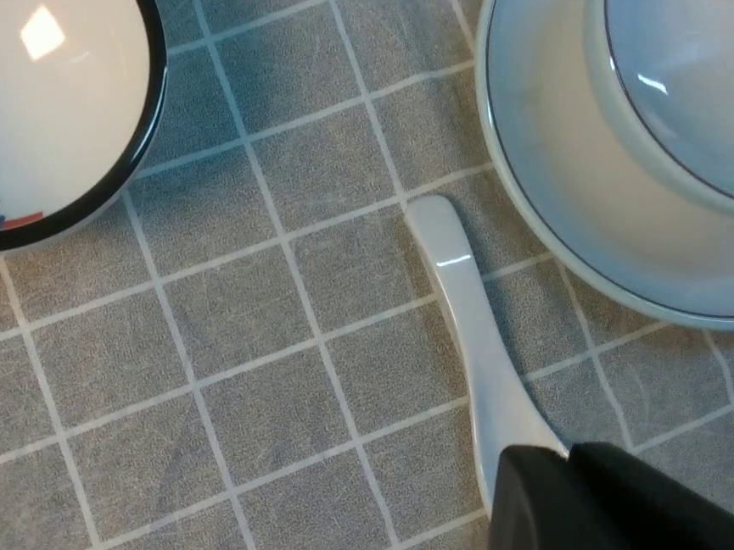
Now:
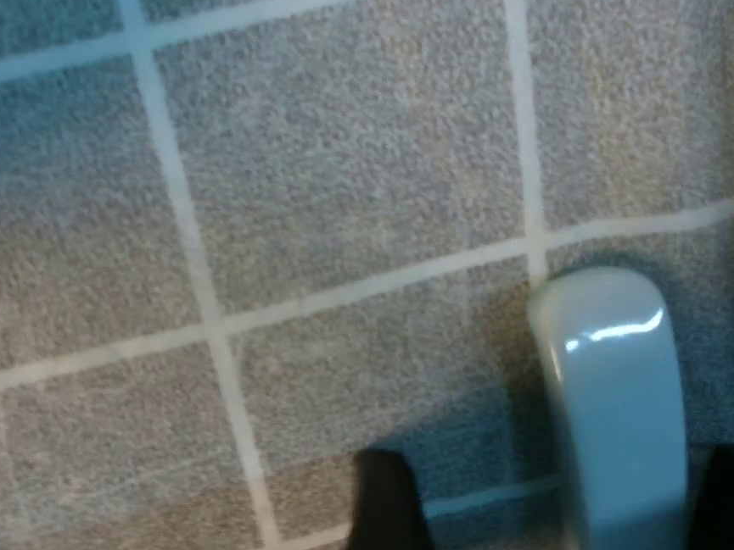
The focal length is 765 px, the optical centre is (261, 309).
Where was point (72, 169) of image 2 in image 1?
[227, 183]
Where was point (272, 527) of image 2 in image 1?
[317, 324]
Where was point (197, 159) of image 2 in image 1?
[270, 176]
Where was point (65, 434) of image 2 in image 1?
[230, 285]
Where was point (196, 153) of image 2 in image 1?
[269, 174]
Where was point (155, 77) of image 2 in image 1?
[253, 151]
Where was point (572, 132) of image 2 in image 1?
[404, 156]
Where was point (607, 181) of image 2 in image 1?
[422, 172]
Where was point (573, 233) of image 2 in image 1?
[414, 192]
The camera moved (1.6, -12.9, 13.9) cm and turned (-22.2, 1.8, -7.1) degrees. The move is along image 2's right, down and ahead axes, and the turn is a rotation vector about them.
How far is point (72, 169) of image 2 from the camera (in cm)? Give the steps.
In image 1: (227, 183)
Lens distortion: small
With the camera's turn undone = (227, 183) rotated by (22.2, -1.8, 7.1) degrees = (234, -166)
Parallax in y = -166 − 169 = -335 px
Pixels from centre = -166 − 309 = -475 px
Depth = (focal length × move down − pixels from centre × move ahead) ÷ parallax = (765 × (-12.9) − (-475) × 13.9) ÷ (-335) = (-9868.5 − (-6602.5)) ÷ (-335) = -3266 ÷ (-335) = 9.7 cm
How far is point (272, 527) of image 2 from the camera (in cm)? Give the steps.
In image 1: (317, 324)
Lens distortion: small
With the camera's turn undone = (317, 324) rotated by (22.2, -1.8, 7.1) degrees = (313, 21)
Parallax in y = 21 − 527 = -506 px
Pixels from centre = 21 − 309 = -288 px
Depth = (focal length × move down − pixels from centre × move ahead) ÷ parallax = (765 × (-12.9) − (-288) × 13.9) ÷ (-506) = (-9868.5 − (-4003.2)) ÷ (-506) = -5865.3 ÷ (-506) = 11.6 cm
